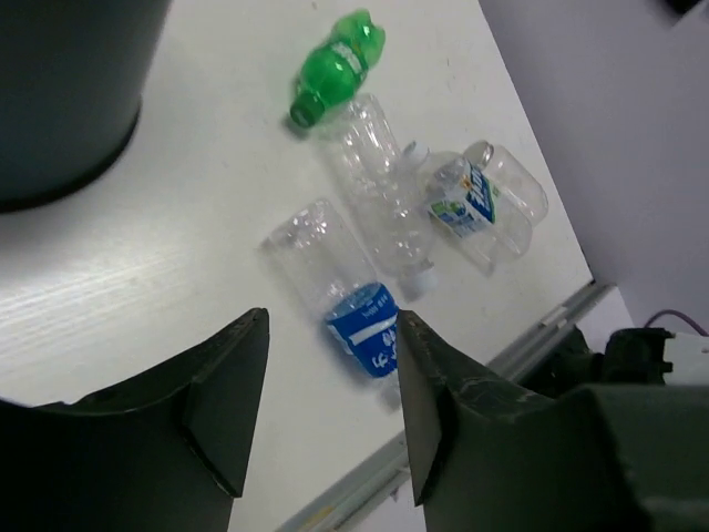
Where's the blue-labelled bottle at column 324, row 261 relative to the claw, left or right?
left

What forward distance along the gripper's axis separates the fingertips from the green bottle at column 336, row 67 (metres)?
approx. 0.349 m

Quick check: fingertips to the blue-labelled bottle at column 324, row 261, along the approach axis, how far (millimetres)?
approx. 201 mm

